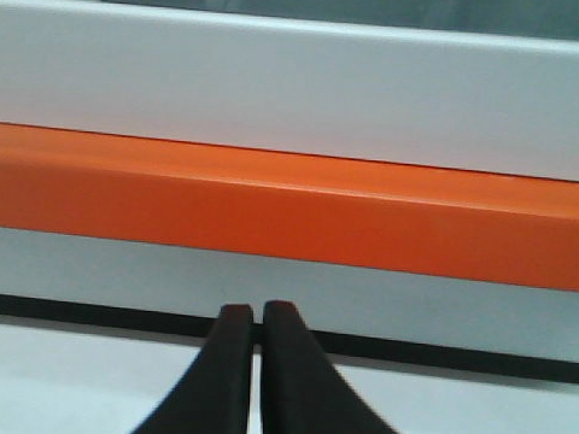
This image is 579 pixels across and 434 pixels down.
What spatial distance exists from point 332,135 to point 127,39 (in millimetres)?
68

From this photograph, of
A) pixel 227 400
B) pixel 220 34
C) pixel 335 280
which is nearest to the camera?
pixel 227 400

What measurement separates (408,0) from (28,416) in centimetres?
16.9

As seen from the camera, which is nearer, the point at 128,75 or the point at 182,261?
the point at 128,75

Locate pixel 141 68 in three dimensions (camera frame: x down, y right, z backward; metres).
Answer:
(-0.045, -0.045, -0.177)

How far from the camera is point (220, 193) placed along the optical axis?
17.3cm

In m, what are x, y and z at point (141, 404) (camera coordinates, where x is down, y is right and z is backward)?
(0.060, -0.047, -0.191)

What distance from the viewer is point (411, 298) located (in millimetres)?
206

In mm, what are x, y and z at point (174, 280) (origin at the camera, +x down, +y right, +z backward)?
(23, -41, -211)

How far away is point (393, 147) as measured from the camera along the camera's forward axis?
186mm

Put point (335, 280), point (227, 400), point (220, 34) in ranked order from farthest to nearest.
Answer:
point (335, 280) → point (220, 34) → point (227, 400)

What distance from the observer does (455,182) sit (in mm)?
182

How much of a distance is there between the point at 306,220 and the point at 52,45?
0.093 metres

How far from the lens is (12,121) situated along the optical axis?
188 millimetres

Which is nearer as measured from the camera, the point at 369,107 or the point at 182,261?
the point at 369,107

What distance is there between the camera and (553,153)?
0.184 metres

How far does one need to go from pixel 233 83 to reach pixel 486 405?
5.33 inches

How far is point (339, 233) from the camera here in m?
0.177

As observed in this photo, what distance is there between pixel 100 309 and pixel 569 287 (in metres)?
0.158

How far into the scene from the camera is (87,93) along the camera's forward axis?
0.597 ft

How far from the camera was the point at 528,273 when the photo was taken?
17.9cm

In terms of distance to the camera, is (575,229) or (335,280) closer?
(575,229)

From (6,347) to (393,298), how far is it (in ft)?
0.442
